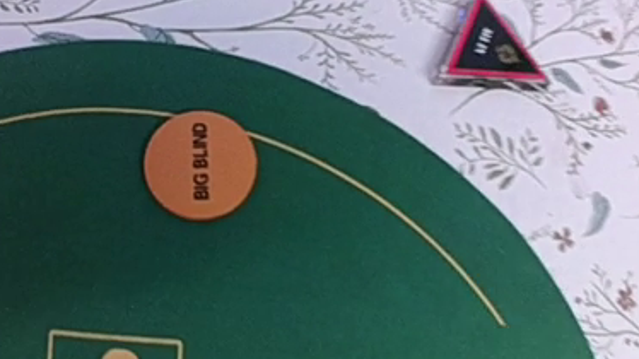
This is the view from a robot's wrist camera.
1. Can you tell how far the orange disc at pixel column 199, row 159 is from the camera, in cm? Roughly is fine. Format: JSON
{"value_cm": 25}
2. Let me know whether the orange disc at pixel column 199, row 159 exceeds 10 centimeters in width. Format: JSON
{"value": false}
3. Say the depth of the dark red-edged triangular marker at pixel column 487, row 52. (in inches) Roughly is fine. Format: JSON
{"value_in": 11}
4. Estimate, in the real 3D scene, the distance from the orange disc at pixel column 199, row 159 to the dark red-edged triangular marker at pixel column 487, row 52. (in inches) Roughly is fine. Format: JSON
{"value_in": 6}
